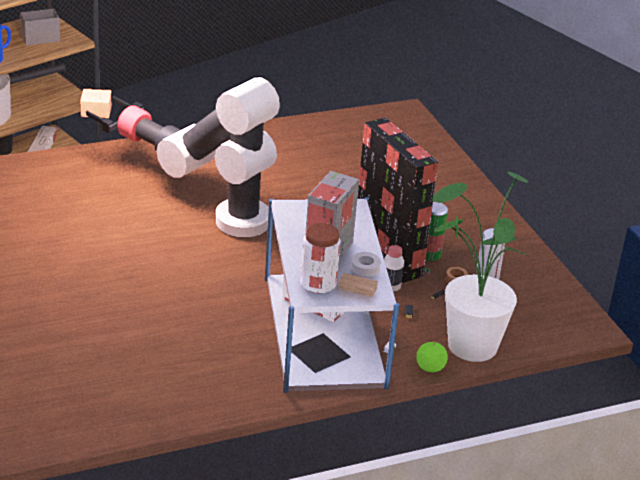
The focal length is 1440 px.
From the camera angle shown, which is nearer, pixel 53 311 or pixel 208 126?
pixel 53 311

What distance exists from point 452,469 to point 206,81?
347.0cm

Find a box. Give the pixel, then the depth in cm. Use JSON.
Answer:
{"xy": [335, 206], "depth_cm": 278.6}

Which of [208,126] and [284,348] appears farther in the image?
[208,126]

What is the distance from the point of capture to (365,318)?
3067mm

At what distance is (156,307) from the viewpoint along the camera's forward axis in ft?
10.083

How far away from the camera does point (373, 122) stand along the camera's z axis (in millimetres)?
3176

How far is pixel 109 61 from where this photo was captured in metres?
5.655

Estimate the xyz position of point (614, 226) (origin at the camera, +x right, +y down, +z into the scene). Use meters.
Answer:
(1.059, -0.049, 5.164)

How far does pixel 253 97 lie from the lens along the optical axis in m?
3.137

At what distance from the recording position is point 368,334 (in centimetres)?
302.3

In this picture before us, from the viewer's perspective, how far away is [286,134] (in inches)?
146.04

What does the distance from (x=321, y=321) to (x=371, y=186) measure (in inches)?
14.03

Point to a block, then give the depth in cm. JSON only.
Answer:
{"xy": [358, 284], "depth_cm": 280.3}

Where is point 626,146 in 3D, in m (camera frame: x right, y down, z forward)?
(1.205, -0.368, 5.644)

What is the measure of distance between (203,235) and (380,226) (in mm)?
413

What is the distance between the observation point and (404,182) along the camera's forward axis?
3091mm

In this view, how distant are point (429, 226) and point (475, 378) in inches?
14.90

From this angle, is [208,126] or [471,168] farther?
[471,168]
